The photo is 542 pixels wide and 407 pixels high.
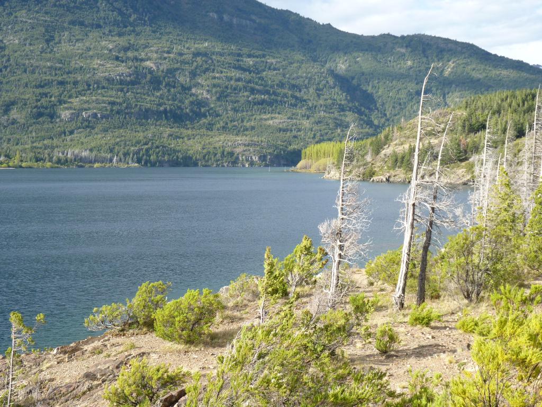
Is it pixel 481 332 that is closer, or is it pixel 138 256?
pixel 481 332

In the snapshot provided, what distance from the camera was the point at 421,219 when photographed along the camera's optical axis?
17594 mm

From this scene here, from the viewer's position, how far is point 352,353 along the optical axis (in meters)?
13.3

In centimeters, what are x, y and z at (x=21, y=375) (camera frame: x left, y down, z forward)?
(953, 659, 1545)

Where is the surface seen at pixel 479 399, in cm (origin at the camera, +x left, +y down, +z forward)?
(-317, 297, 612)

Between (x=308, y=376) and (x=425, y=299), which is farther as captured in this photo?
(x=425, y=299)

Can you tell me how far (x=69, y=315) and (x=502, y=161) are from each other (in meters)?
47.2

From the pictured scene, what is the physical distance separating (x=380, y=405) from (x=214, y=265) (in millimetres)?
31079

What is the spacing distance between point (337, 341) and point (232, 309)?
1206 cm

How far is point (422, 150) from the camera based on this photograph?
61.3 ft

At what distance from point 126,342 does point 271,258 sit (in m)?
9.68

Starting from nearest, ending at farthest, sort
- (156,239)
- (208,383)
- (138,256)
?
1. (208,383)
2. (138,256)
3. (156,239)

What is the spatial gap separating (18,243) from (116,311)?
34166mm

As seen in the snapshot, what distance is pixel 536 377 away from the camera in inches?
272

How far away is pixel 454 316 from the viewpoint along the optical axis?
53.8 feet

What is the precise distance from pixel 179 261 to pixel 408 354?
30.4 metres

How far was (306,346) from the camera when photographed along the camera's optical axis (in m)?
9.96

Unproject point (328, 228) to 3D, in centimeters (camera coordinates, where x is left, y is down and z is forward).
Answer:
(-277, 118, 1928)

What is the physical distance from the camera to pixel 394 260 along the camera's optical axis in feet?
75.5

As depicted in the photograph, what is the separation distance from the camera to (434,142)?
19.2m

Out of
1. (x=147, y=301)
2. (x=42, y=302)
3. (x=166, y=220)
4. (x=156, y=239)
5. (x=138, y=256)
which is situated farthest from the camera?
(x=166, y=220)

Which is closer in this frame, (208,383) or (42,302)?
(208,383)

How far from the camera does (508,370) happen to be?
6.13 m
